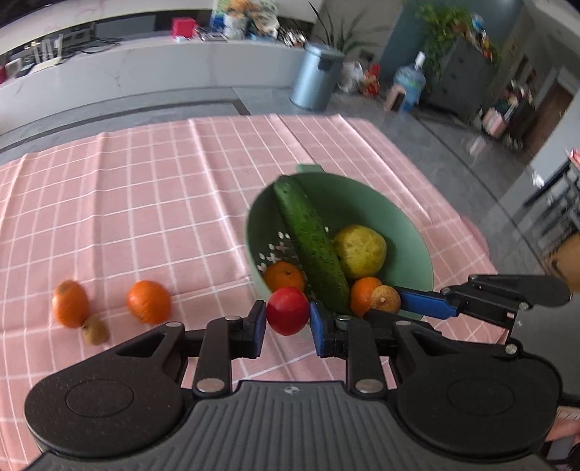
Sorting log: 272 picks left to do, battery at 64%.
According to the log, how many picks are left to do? 272 picks
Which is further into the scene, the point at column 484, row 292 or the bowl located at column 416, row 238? the bowl located at column 416, row 238
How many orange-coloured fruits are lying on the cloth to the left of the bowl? There are two orange-coloured fruits on the cloth to the left of the bowl.
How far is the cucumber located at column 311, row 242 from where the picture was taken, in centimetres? 26.0 cm
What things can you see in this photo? I can see a black gripper, a red round item between its jaws, a green bowl holding a cucumber and other produce, some fruit on a pink checked cloth, and a blurry room behind.
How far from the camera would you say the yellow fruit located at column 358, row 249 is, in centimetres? 27.9 cm
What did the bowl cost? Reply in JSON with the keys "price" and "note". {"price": null, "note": "The photo can't show what the bowl cost, so I can't tell."}
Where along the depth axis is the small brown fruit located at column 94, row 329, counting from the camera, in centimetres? 18.7 cm
